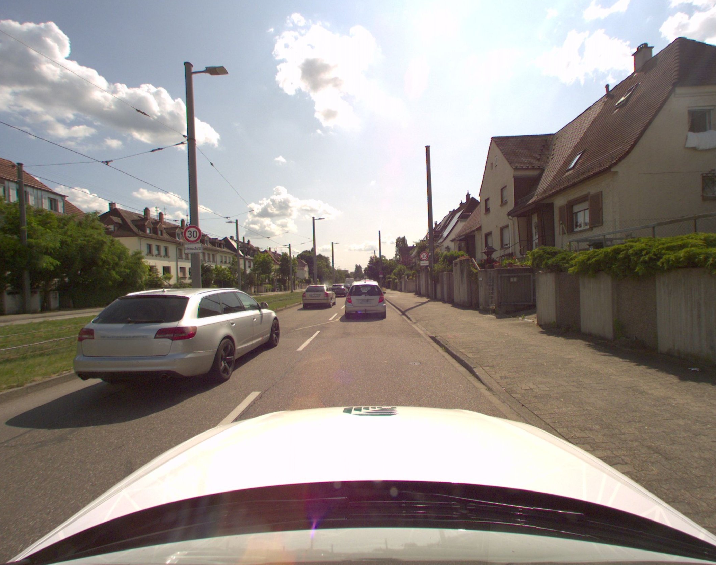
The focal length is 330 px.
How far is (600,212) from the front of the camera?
12768mm

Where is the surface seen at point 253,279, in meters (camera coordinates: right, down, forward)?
(-21.66, -0.61, 68.45)

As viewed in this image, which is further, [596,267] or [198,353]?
[596,267]

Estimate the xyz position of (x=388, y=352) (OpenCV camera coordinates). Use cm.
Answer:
(66, 148, 697)

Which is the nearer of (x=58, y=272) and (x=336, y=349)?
(x=336, y=349)

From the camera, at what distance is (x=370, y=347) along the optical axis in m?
7.55

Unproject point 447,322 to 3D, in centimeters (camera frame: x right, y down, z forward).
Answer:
(314, 137, 1134)

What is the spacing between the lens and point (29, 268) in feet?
80.1

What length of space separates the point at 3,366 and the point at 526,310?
45.6ft

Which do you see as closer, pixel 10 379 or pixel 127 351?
pixel 127 351

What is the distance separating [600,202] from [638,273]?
9.29 metres

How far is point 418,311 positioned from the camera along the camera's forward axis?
15007 mm

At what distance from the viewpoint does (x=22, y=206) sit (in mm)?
24215

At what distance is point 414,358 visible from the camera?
643 centimetres

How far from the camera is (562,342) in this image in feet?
22.0

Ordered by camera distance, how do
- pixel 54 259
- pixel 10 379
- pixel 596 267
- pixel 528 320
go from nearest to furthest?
1. pixel 10 379
2. pixel 596 267
3. pixel 528 320
4. pixel 54 259

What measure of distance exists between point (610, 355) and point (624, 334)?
1.24 metres

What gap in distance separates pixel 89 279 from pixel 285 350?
30510mm

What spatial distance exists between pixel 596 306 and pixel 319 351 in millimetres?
6074

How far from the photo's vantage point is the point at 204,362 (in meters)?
4.52

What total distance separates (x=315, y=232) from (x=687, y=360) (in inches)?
1334

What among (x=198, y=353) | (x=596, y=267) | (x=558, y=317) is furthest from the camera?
(x=558, y=317)

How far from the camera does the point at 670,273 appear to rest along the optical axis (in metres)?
5.17
